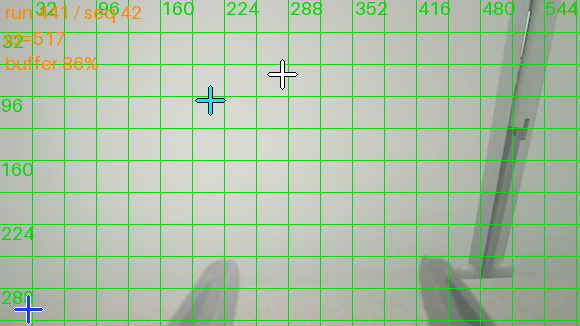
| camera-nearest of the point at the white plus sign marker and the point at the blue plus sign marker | The point at the blue plus sign marker. |
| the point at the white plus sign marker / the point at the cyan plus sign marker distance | 4 inches. |
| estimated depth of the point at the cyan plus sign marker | 28 inches. |
